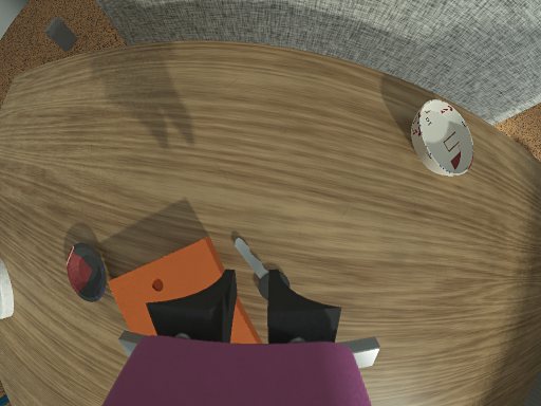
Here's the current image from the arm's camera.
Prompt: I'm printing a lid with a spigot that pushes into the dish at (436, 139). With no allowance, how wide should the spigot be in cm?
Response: 7

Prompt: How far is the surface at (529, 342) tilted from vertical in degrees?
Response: 90

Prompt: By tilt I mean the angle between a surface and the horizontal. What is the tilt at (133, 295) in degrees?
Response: 0

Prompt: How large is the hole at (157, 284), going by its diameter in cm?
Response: 1

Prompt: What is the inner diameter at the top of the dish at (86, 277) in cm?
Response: 5

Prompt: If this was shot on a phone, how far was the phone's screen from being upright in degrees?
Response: 84

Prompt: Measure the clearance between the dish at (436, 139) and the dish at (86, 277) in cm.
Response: 28

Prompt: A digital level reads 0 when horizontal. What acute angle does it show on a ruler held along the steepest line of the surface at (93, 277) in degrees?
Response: 0

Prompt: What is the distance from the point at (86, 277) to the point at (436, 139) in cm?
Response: 34

